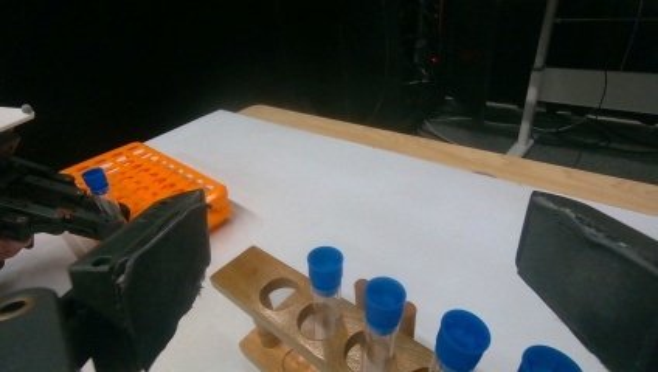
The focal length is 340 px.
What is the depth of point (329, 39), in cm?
161.2
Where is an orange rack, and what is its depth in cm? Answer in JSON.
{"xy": [149, 177], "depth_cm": 40.4}
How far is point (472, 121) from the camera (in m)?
1.973
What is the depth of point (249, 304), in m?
0.183
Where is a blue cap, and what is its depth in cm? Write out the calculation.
Location: (385, 293)
Edge pixels: (385, 278), (385, 334)
Apparent size = 334 - 278 = 56 px
Actual size: about 2.1 cm
Distance from the camera = focal length * actual size / apparent size = 340 * 2.1 / 56 = 12.8 cm
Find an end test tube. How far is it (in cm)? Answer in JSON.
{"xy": [325, 256], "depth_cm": 15.4}
